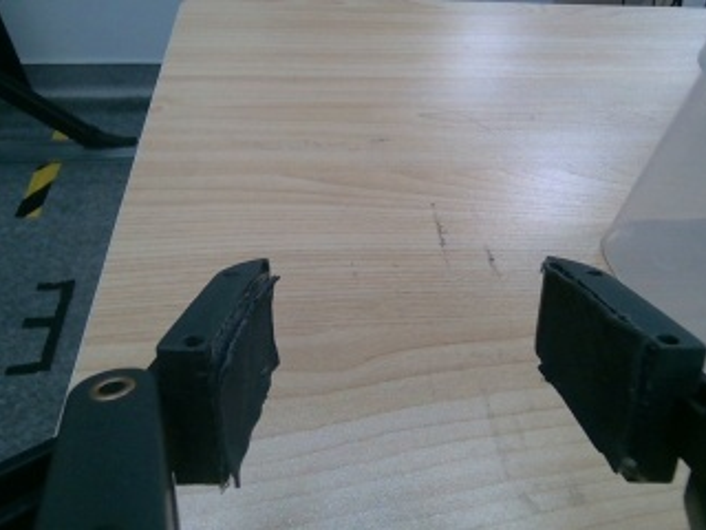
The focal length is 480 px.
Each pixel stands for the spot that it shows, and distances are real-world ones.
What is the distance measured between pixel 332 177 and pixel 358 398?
123 mm

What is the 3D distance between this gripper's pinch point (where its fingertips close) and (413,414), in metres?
0.073

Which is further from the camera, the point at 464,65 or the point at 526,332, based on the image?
the point at 464,65

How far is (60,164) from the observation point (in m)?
1.135

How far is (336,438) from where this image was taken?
162 mm

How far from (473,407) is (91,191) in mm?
1136

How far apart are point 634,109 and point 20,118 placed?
141.4cm

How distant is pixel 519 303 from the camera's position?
0.204 meters

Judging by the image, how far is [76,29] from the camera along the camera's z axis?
122.9 cm

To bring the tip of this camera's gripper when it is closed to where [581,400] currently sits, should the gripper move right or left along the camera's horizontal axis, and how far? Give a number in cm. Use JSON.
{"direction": "right", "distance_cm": 3.1}

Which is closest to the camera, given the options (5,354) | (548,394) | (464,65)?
(548,394)

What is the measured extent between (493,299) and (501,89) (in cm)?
18.1

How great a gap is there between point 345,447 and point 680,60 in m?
0.399

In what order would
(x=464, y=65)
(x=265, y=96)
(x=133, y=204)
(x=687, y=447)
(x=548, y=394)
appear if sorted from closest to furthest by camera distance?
1. (x=687, y=447)
2. (x=548, y=394)
3. (x=133, y=204)
4. (x=265, y=96)
5. (x=464, y=65)

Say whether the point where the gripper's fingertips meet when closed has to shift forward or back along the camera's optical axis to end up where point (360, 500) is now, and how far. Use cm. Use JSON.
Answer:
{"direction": "forward", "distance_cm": 3.7}

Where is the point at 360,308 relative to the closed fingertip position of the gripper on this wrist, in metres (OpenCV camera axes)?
(-0.008, 0.010, 0.085)

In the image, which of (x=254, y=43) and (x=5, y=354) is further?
(x=5, y=354)

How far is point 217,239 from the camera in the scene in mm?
218

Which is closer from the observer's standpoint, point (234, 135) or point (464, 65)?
point (234, 135)

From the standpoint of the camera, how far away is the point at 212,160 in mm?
255

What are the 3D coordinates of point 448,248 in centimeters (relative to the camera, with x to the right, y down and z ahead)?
(4.5, -0.8, 22.3)

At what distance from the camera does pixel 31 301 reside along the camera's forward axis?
88.7 centimetres

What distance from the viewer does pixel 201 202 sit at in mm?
234

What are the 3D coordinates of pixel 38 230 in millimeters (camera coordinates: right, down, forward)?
(-656, -71, 1001)

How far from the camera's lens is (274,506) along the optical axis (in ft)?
0.484

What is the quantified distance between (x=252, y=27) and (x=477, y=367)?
11.94 inches

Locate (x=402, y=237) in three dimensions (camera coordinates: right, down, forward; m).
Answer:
(0.024, -0.013, 0.226)
